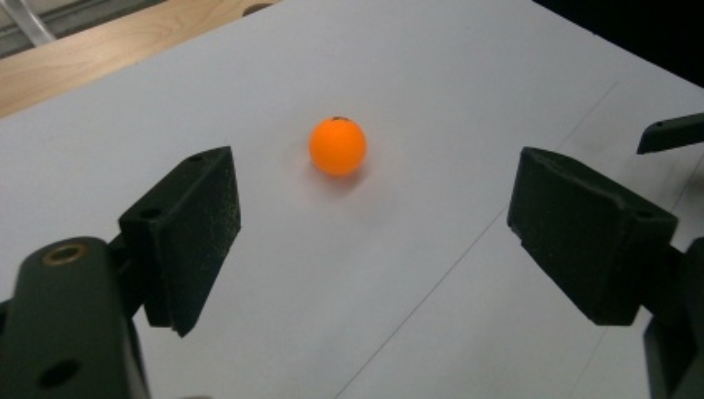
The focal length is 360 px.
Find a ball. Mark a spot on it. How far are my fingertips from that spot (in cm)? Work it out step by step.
Where the fingertips would meet: at (367, 183), depth: about 10.8 cm
Ball: at (336, 147), depth: about 23.5 cm
Ahead = object depth - fingertip depth = 23.5 - 10.8 = 12.7 cm
Right of the fingertips: about -1.5 cm
Down from the fingertips: about -3.0 cm
Distance = sqrt(ahead^2 + right^2 + down^2) = sqrt(12.7^2 + (-1.5)^2 + (-3.0)^2) = 13.1 cm
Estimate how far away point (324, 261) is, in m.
0.23
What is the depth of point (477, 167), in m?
0.28
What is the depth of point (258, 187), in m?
0.25
